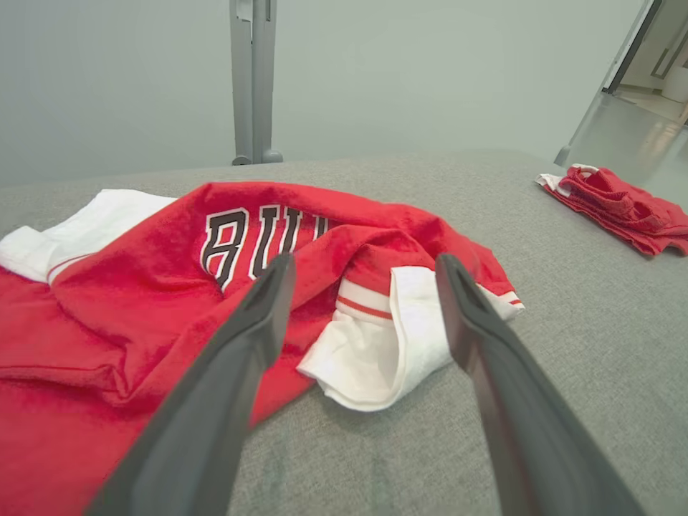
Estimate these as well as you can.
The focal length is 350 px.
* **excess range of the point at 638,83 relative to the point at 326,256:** 306.4 cm
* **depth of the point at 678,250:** 39.3 cm
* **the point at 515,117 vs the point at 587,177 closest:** the point at 587,177
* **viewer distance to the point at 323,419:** 18.1 cm
